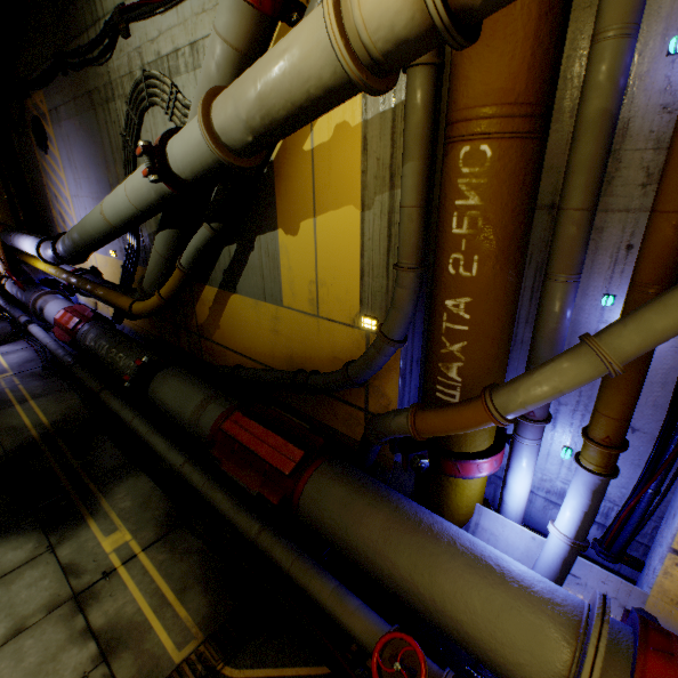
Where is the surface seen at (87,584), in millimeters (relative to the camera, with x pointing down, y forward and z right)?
(2315, 3515, -2369)

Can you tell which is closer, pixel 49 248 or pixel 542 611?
pixel 542 611

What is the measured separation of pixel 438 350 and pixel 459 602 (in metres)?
1.91

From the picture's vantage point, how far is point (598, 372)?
2.29 metres

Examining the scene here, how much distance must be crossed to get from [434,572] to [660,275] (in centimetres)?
265

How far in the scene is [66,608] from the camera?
131 inches

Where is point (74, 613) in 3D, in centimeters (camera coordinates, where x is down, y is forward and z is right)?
(241, 328, -232)

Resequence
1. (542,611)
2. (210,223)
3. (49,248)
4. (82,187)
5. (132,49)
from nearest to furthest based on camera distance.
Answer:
(542,611)
(210,223)
(132,49)
(49,248)
(82,187)

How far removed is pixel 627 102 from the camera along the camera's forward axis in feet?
8.17

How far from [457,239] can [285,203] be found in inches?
91.2

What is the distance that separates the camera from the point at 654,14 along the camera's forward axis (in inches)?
89.9

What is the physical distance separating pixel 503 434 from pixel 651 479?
117cm

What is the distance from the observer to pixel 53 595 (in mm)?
3433

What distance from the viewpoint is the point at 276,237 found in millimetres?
4635

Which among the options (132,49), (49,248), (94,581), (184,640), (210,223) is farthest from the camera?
(49,248)

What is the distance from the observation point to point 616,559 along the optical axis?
3.38 metres

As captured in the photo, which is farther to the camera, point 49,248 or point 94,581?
point 49,248

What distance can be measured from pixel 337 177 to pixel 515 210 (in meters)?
1.85

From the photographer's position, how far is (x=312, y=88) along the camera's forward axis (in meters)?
2.27

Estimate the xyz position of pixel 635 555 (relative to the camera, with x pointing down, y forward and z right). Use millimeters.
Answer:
(1990, 3362, 2732)

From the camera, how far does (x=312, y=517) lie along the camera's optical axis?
3590mm

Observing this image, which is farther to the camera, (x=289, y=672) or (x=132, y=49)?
(x=132, y=49)

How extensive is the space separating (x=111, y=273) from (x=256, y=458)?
739 cm
